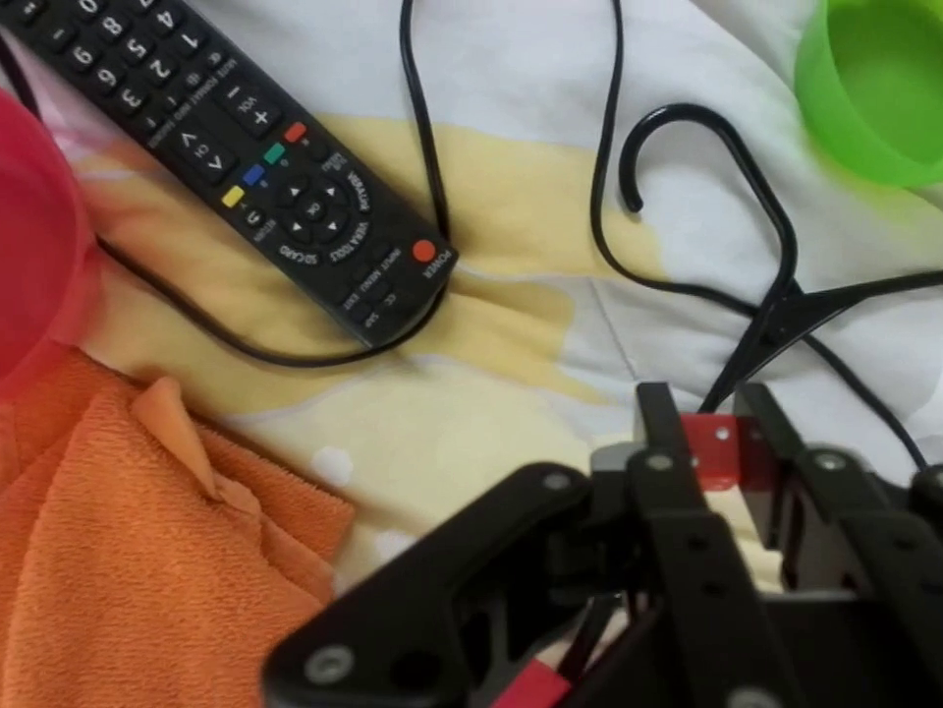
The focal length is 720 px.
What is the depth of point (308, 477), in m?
0.274
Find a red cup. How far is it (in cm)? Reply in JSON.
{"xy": [15, 244], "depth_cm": 25.5}
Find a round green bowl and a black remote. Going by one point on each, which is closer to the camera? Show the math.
Round green bowl: pixel (931, 77), depth ≈ 34.6 cm
Black remote: pixel (141, 55), depth ≈ 25.6 cm
Compare the depths: 25.6 < 34.6
Closer: black remote
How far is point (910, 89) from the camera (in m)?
0.342
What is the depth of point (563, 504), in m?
0.113
